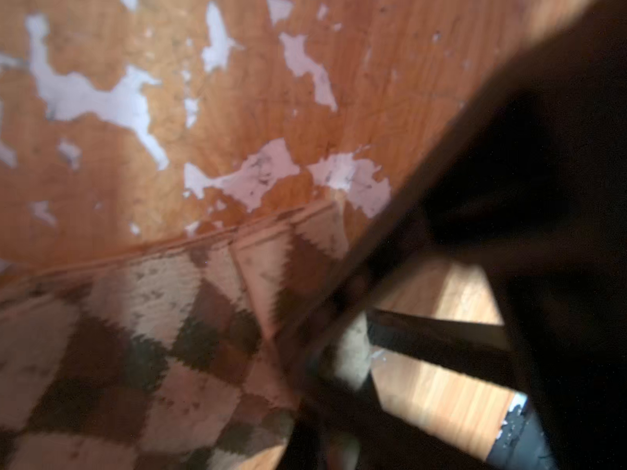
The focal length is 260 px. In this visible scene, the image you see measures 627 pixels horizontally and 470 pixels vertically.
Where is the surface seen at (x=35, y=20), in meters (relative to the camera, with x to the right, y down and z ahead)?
(-0.062, -0.045, 0.063)

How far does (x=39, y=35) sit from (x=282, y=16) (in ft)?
0.182

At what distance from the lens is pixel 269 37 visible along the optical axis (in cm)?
7.1

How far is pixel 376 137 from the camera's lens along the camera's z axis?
0.274 ft

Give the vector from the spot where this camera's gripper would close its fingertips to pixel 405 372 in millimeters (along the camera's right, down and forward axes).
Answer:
(34, 9, 21)

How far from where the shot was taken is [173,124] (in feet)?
0.241

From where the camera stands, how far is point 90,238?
7.9 cm

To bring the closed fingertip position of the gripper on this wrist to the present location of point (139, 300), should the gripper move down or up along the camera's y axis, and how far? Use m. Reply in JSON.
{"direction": "up", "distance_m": 0.030}

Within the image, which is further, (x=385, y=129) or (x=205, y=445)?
(x=205, y=445)

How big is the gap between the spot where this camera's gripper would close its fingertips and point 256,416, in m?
0.034

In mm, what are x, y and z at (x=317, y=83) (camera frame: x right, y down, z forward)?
(1, -42, 76)

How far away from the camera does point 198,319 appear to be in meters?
0.087

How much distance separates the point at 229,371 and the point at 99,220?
0.193ft

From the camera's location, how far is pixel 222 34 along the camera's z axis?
6.9cm

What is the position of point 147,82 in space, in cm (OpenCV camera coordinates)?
(-4.2, -3.7, 7.0)

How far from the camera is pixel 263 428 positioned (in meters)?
0.108

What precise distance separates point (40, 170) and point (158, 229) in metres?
0.029

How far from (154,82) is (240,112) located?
21 millimetres

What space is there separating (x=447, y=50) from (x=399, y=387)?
0.414 feet

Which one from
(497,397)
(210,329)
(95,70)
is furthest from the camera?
(497,397)

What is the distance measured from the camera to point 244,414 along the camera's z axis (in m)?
0.103

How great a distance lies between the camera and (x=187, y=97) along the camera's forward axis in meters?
0.072

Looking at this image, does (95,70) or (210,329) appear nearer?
(95,70)

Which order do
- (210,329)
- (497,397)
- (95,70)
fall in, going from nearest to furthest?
(95,70) → (210,329) → (497,397)

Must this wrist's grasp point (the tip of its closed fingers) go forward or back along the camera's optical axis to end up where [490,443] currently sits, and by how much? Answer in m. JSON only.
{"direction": "forward", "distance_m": 0.050}

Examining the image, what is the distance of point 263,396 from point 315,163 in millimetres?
82
